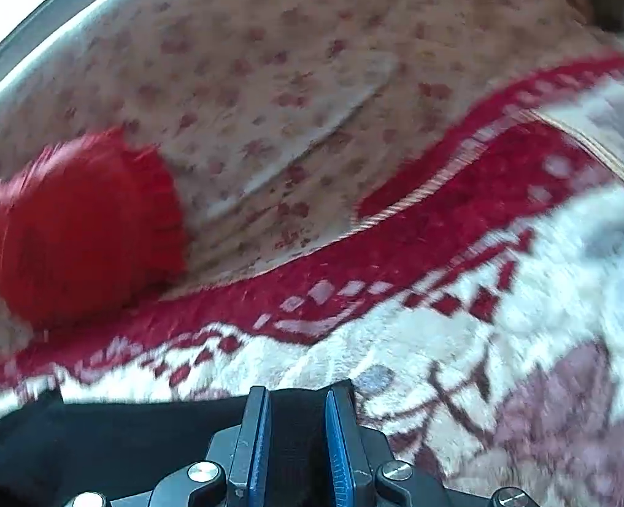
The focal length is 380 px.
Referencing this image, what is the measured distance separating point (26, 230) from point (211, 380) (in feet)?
1.41

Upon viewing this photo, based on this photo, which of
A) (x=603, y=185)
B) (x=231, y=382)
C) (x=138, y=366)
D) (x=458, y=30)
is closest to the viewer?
(x=603, y=185)

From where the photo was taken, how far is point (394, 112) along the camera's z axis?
48.6 centimetres

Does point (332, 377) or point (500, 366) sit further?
point (332, 377)

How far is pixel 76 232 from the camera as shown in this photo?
18.32 inches

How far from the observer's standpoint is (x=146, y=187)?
0.48 metres

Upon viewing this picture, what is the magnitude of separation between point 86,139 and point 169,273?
0.24 metres

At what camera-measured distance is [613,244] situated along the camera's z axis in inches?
6.48

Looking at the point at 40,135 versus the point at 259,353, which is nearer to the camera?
the point at 259,353

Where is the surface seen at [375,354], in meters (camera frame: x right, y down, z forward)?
(0.044, 0.068, 0.248)

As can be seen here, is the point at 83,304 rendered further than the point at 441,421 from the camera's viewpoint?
Yes

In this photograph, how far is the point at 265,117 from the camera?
1.742 feet

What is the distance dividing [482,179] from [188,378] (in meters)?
0.31

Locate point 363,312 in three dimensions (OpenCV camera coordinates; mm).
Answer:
(41, 46, 291)

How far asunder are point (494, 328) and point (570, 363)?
2.63 inches

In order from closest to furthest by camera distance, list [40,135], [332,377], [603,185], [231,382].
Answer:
[603,185] < [332,377] < [231,382] < [40,135]

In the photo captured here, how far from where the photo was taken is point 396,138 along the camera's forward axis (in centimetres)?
49.1

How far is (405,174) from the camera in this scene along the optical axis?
0.46 m

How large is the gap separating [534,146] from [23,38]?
50.72 inches

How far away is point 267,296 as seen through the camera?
1.185 feet

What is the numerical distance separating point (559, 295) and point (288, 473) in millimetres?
188

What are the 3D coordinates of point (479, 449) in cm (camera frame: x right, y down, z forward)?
(9.1, 10.0, 16.6)

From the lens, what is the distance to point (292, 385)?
26.2 cm
